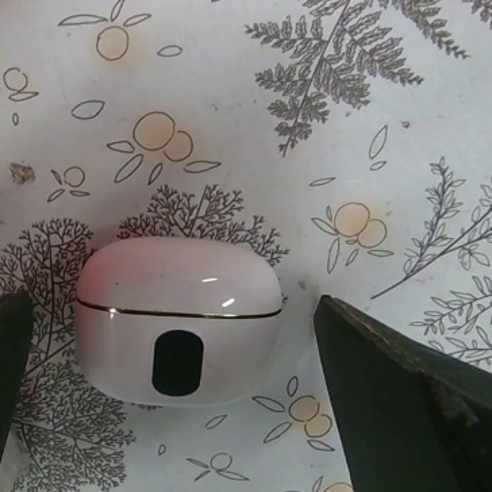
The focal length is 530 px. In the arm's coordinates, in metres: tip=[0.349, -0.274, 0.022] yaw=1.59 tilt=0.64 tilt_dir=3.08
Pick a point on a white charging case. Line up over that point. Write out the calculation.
White charging case: pixel (176, 312)
Where the gripper would land: (173, 308)
Error right in the picture ≈ 0.000 m
Error up in the picture ≈ 0.006 m
Picture right, in the arm's axes = (cos(yaw), sin(yaw)) = (cos(1.59), sin(1.59)) = (-0.019, 1.000)
Picture up, in the arm's axes = (-sin(yaw), cos(yaw)) = (-1.000, -0.019)
Move = error right · picture right + error up · picture up = 0.000 · (-0.019, 1.000) + 0.006 · (-1.000, -0.019) = (-0.006, 0.000) m
Goal = tip + move = (0.349, -0.274) + (-0.006, 0.000) = (0.343, -0.274) m
Distance to move = √((-0.006)² + 0.000²) = 0.006 m
Lined up before the move (within 0.02 m)? 0.006 < 0.02, so yes
